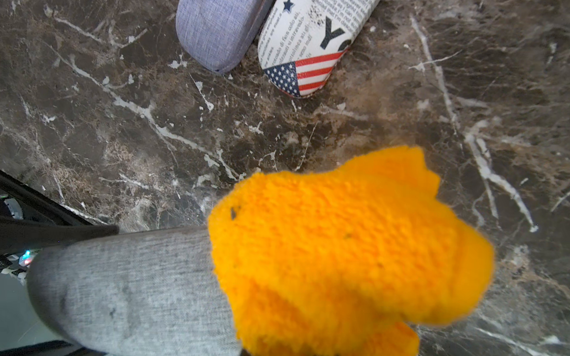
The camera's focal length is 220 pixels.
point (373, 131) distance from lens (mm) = 183
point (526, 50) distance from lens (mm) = 148
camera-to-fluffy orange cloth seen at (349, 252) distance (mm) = 62
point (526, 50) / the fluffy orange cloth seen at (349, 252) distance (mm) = 198
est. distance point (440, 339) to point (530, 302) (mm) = 72
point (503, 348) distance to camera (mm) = 173
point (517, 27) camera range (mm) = 148
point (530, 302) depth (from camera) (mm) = 163
